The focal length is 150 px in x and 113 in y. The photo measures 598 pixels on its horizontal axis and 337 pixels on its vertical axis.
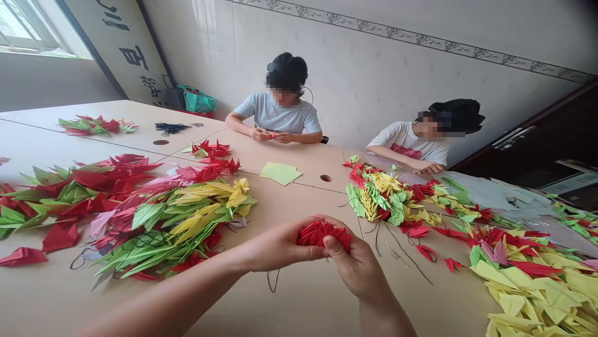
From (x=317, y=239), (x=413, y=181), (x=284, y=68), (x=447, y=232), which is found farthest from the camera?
(x=413, y=181)

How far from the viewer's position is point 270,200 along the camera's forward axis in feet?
1.539

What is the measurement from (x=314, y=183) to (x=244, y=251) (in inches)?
16.70

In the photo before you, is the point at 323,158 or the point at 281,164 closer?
the point at 281,164

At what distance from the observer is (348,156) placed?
868mm

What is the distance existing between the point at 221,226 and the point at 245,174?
0.246 m

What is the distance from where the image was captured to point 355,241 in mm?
199

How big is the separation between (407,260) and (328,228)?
15.03 inches

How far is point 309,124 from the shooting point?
913mm

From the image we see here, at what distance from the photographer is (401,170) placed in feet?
2.711

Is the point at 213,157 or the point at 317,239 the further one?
the point at 213,157

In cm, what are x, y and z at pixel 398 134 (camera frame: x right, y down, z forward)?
(63.9, -28.0, 90.0)

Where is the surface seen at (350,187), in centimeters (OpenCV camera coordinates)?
(22.1, 9.3, 58.0)

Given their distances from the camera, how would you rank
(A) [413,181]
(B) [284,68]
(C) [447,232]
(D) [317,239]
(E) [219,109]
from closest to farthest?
(D) [317,239] → (C) [447,232] → (B) [284,68] → (A) [413,181] → (E) [219,109]

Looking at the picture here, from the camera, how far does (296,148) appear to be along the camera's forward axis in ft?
2.744

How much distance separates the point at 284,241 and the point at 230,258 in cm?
7.0

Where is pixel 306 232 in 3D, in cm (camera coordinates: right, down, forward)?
(1.6, 11.4, 20.1)

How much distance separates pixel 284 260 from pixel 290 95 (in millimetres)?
948

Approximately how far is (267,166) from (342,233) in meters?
0.474

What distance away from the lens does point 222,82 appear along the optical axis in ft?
5.235

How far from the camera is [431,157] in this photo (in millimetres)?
961

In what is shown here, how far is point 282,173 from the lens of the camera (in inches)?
23.08

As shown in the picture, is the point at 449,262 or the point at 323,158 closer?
the point at 449,262
